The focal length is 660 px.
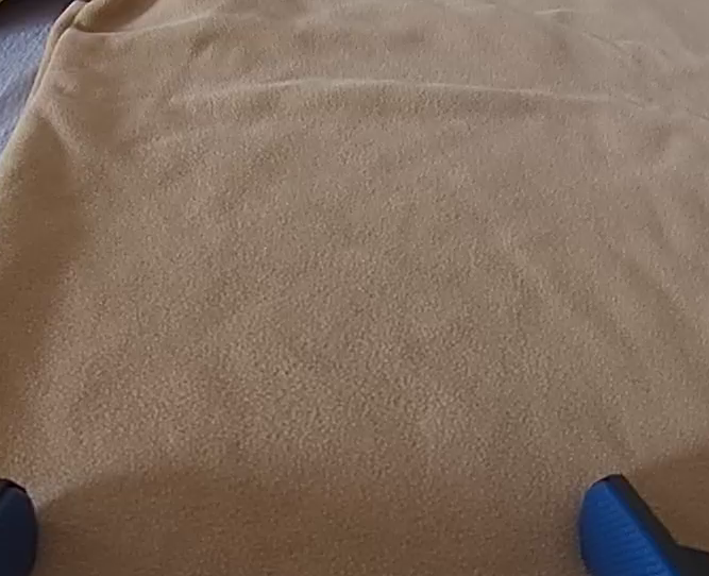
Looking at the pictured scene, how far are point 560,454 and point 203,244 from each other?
0.092 meters

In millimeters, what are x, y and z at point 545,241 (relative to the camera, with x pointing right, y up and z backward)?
(48, 12, -159)

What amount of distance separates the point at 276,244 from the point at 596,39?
0.539ft

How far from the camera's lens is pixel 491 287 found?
0.149m

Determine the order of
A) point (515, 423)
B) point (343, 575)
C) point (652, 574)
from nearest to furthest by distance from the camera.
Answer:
point (652, 574) → point (343, 575) → point (515, 423)

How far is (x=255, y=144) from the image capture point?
176mm

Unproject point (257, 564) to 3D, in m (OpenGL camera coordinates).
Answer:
(-0.016, -0.048, -0.106)

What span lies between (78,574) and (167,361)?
4.7 centimetres

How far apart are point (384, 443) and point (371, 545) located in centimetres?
2.1

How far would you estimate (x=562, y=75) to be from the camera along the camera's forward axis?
212mm

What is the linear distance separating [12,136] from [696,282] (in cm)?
19.2

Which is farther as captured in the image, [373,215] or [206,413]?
[373,215]

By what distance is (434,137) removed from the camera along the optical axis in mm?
183

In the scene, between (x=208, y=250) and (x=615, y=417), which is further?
(x=208, y=250)

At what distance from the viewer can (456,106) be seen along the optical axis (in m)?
0.194

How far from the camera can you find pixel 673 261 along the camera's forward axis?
0.521 feet

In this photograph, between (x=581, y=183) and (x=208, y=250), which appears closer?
(x=208, y=250)

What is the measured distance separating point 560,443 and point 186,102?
0.142 metres

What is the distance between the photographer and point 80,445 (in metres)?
0.116

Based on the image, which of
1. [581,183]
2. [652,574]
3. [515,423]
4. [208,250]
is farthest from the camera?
[581,183]

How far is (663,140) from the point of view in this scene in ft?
0.634

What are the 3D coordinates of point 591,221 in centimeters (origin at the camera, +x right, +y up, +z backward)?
(6.3, 1.8, -16.6)

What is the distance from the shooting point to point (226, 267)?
0.482ft
